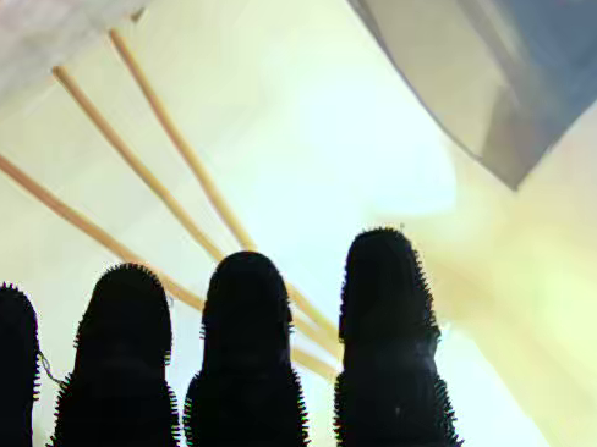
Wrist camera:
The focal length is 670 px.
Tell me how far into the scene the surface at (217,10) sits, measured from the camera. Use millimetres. about 648mm
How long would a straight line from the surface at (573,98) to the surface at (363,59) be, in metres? about 0.302m
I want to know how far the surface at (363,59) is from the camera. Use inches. about 28.3in
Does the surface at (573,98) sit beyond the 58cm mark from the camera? yes
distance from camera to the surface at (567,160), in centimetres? about 82.9cm
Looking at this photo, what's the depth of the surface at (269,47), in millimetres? about 668mm
